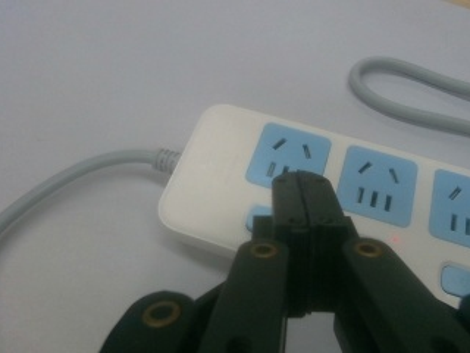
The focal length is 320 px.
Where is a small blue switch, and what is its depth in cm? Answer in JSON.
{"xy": [463, 283], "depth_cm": 12.9}
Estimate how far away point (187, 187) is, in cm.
14.5
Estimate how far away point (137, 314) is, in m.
0.056
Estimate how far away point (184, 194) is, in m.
0.144
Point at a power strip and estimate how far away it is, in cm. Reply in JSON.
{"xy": [454, 216], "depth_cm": 14.0}
